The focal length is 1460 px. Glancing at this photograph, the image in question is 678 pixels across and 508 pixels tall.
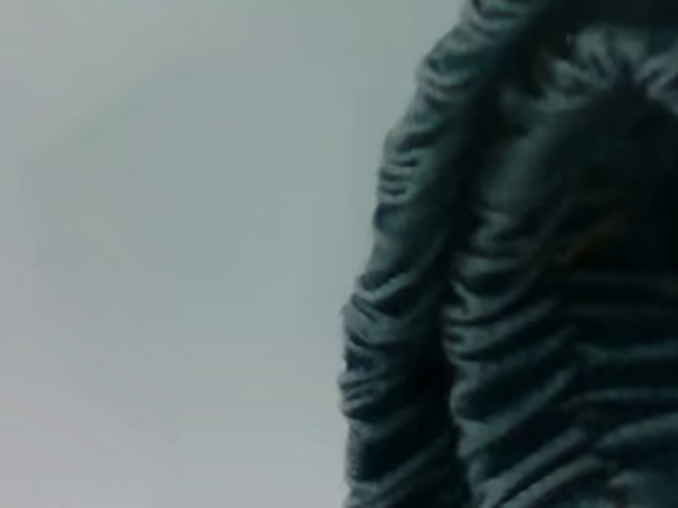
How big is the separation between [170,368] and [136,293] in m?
0.013

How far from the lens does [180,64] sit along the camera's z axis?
0.236m

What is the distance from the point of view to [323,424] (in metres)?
0.227

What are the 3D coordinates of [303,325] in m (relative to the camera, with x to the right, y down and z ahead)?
(-0.005, 0.011, 0.229)

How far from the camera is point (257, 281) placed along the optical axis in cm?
23.1

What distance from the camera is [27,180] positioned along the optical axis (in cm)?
23.6

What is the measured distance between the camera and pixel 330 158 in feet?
0.760

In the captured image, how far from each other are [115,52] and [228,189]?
0.098 ft

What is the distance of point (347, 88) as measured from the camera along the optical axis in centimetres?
23.3

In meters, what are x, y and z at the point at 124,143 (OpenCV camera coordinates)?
(-0.035, -0.018, 0.236)

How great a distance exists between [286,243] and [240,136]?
1.9cm

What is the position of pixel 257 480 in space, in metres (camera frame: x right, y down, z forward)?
(-0.012, 0.034, 0.227)

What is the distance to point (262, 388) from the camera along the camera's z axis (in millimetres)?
229

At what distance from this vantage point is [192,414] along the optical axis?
0.230 m

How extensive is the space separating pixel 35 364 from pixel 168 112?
0.147 feet

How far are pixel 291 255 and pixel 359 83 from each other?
0.029 meters

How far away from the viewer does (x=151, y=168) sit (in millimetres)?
235
